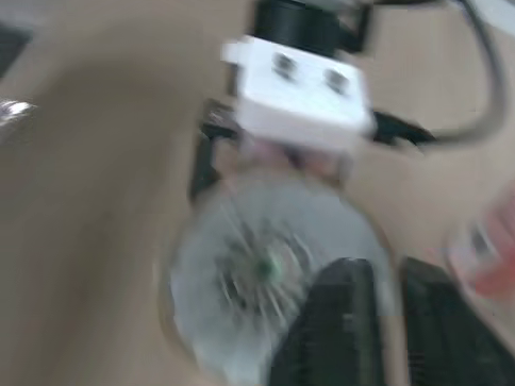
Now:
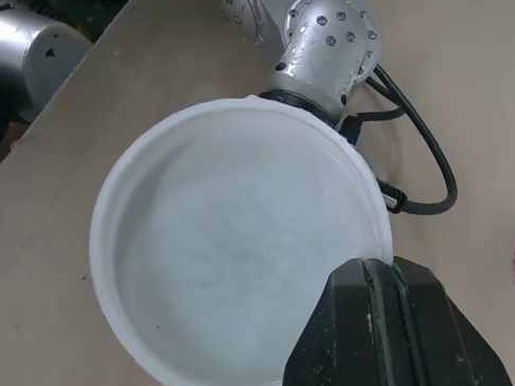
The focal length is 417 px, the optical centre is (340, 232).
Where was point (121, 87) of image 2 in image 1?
out of view
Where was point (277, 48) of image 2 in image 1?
moved
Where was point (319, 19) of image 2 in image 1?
moved
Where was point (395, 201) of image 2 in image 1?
moved
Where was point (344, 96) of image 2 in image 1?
moved
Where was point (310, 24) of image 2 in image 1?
moved
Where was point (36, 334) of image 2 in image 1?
out of view
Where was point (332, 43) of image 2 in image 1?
moved
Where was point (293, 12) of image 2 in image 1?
moved
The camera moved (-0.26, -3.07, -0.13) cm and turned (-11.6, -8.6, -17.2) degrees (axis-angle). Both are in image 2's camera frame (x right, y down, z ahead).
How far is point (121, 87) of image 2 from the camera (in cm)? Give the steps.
Match in image 1: out of view, so can't triangulate
Depth by eye ≈ 24.5 cm
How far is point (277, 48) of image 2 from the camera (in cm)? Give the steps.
Match in image 1: it moved, so can't triangulate
Depth by eye ≈ 24.4 cm
